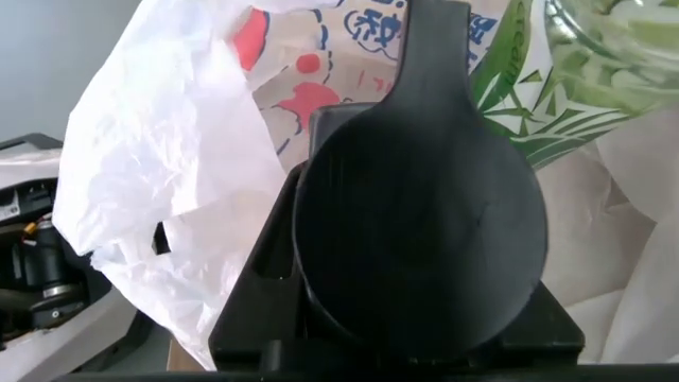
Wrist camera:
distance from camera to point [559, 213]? 24.0 cm.
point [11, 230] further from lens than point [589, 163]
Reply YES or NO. YES.
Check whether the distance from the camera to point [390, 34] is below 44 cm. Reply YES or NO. YES.
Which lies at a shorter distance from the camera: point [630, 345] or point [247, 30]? Point [247, 30].
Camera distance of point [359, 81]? 25.3 cm.
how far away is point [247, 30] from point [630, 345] 26.8 cm.
